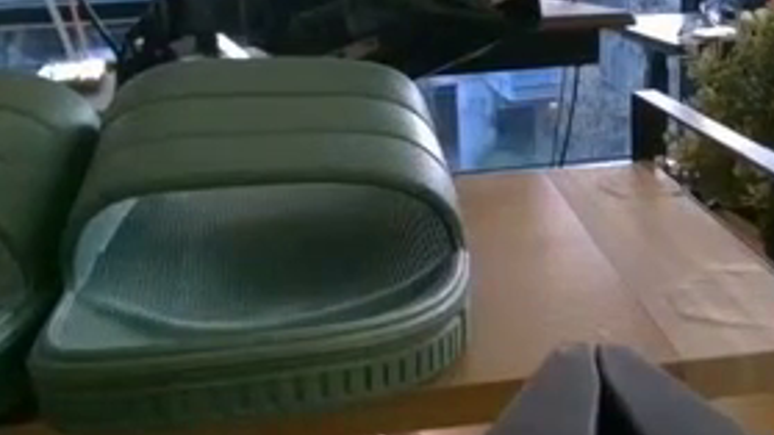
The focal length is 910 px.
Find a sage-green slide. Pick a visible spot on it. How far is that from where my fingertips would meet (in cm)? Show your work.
Where the fingertips would meet: pixel (601, 382), depth ≈ 10.9 cm
Sage-green slide: pixel (251, 242), depth ≈ 26.6 cm
Ahead = object depth - fingertip depth = 26.6 - 10.9 = 15.7 cm
Right of the fingertips ≈ -8.7 cm
Down from the fingertips ≈ -1.4 cm
Straight-line distance = √(ahead² + right² + down²) = √(15.7² + (-8.7)² + (-1.4)²) = 18.0 cm
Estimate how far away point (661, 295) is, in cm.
26.0
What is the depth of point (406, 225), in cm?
26.6
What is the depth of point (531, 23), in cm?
61.1
